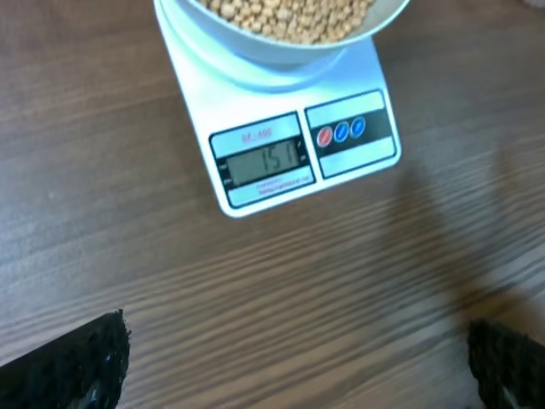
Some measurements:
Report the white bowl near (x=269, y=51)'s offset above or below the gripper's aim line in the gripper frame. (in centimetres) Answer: 6 up
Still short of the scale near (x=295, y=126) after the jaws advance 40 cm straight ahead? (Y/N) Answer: N.
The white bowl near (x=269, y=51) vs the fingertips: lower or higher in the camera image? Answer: Higher.
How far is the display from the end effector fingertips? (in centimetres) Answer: 19
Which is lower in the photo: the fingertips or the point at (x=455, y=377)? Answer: The point at (x=455, y=377).
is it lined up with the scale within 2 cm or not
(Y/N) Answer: Y.
